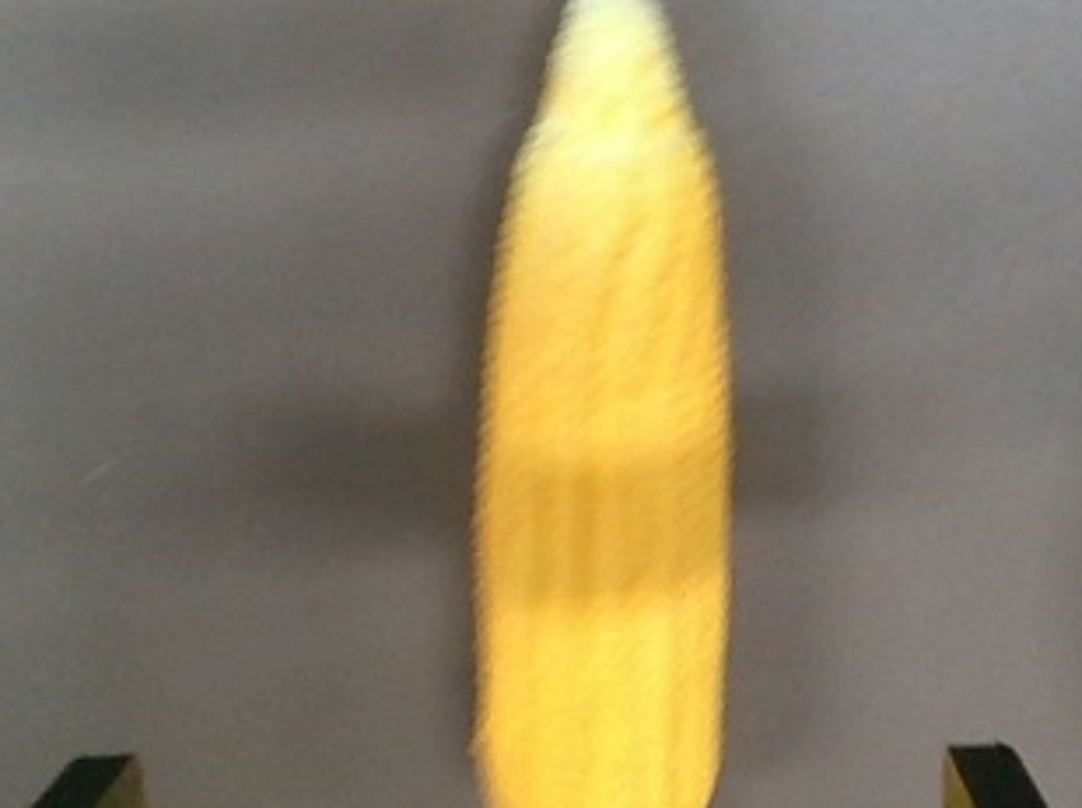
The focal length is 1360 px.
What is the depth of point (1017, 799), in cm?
13.3
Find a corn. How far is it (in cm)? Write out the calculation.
Location: (604, 491)
Opposite edges: (481, 476), (726, 481)
Apparent size = √((726 − 481)² + (481 − 476)²) = 245 px
Real size ≈ 4.7 cm
Depth = focal length × real size ÷ apparent size = 1360 × 4.7 ÷ 245 = 26.1 cm
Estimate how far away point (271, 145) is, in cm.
27.3
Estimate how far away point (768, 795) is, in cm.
30.5
